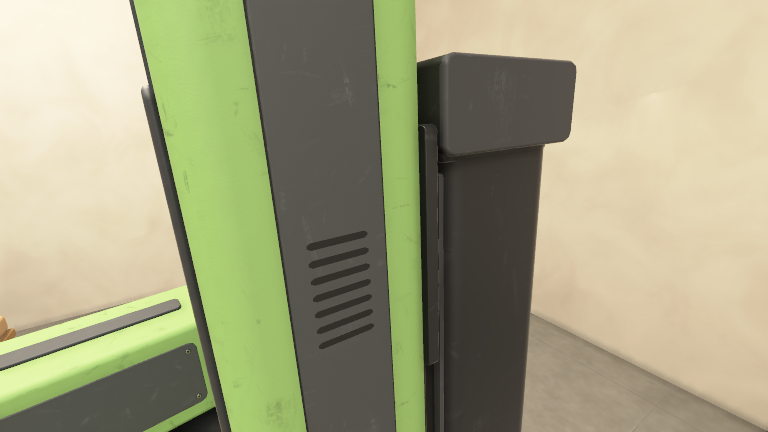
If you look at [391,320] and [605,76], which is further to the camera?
[605,76]

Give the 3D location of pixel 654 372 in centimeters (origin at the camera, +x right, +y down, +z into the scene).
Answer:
(128.7, 74.4, 158.8)

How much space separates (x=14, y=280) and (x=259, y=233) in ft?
10.389

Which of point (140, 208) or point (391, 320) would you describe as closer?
point (391, 320)

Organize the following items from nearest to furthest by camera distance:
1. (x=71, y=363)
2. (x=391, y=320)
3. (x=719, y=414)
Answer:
(x=391, y=320) < (x=71, y=363) < (x=719, y=414)

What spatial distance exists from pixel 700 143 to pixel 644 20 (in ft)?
1.804

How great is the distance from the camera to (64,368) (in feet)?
0.777

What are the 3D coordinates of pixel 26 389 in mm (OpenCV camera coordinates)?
(-238, 116, 223)

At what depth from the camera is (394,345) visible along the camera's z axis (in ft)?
0.582

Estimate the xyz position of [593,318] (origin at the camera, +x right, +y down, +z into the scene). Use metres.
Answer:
(1.124, 0.550, 1.791)

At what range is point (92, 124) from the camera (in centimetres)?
222.8

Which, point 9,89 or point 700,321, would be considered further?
point 9,89

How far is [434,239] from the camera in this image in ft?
0.587

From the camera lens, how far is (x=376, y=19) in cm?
13.5

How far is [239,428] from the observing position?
0.148m

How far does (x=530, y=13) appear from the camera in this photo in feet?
5.800

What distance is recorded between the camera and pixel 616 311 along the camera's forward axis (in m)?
1.683

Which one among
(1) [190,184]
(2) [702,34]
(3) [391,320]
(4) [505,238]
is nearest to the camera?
(1) [190,184]

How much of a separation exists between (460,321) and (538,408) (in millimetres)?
1577

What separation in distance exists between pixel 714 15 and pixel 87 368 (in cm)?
189.0

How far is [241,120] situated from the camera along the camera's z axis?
0.381 ft

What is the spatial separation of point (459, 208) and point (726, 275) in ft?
5.660

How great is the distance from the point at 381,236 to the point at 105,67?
9.593ft
